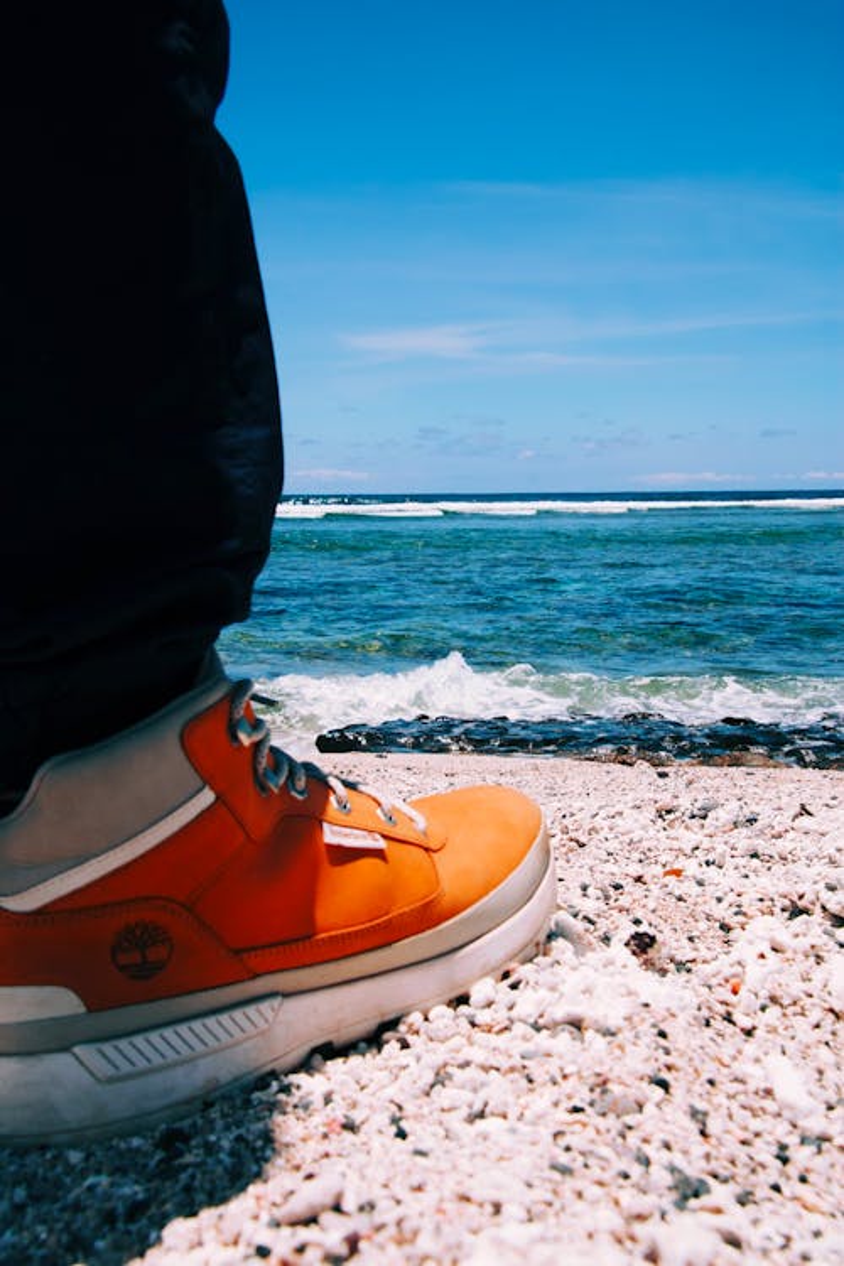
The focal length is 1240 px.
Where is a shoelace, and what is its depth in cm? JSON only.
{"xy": [302, 768], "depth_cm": 64.6}
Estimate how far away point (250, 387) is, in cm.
57.3
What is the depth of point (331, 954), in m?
0.609
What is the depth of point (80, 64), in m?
0.507
